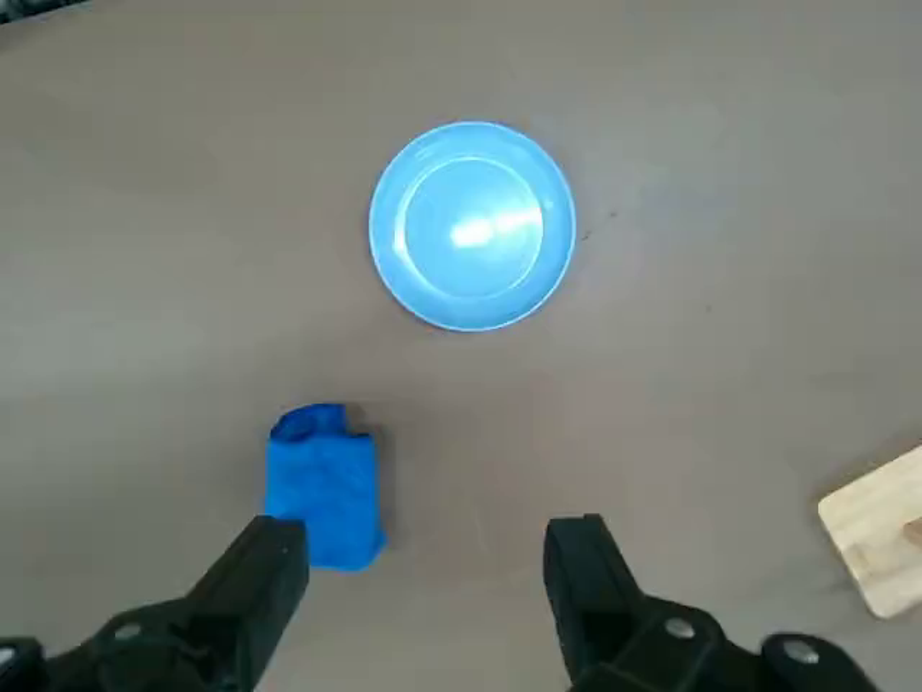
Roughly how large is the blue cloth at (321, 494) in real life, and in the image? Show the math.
Physical span ≈ 16.8 cm
Opposite edges: (312, 406), (330, 566)
Span in the image = sqrt((330 - 312)^2 + (566 - 406)^2) = 161 px
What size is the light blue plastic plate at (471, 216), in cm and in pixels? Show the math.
Physical span ≈ 19.6 cm
Opposite edges: (471, 123), (471, 330)
Span in the image = 330 - 123 = 207 px
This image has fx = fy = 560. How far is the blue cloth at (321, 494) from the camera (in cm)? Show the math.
Depth = focal length * physical span / span in the image = 560 * 16.8 / 161 = 58.4 cm
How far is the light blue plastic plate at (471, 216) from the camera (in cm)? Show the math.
Depth = focal length * physical span / span in the image = 560 * 19.6 / 207 = 53.0 cm
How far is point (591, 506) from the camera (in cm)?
59.7
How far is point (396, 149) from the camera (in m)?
0.55
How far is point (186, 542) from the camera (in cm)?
61.3
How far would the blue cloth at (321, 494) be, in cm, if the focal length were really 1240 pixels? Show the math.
Depth = focal length * physical span / span in the image = 1240 * 16.8 / 161 = 129.4 cm
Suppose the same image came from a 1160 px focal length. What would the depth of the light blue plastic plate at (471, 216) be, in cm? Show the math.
Depth = focal length * physical span / span in the image = 1160 * 19.6 / 207 = 109.8 cm
